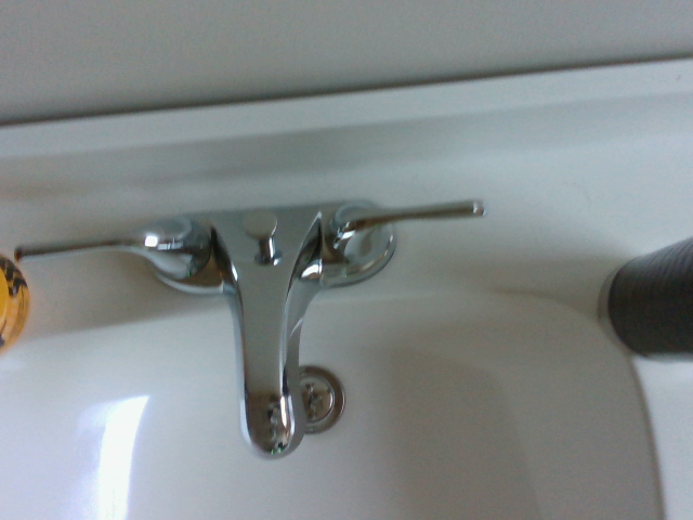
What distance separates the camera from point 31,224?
0.389m

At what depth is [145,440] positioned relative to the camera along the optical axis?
0.373 meters

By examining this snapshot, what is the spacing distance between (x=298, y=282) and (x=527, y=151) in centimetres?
16.2

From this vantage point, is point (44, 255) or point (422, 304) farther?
point (422, 304)

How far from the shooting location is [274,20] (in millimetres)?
304

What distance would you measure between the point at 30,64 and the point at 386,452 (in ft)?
0.910

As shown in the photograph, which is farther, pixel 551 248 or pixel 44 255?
pixel 551 248

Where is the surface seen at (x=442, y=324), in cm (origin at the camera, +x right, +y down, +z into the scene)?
(5.5, 4.1, 38.1)

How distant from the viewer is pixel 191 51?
0.327 meters

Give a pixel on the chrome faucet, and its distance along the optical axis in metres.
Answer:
(265, 324), 0.320 metres

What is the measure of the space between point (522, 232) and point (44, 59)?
0.896 ft

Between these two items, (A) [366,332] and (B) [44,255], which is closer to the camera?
(B) [44,255]

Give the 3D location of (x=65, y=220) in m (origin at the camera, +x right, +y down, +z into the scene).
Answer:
(-0.166, -0.020, 0.389)

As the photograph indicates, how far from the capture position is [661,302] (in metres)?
0.326

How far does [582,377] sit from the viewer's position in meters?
0.375

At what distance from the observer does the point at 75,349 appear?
1.245 feet

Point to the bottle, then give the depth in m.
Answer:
(654, 309), 0.332 m

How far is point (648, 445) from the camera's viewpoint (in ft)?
1.210

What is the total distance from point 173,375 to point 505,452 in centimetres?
19.2
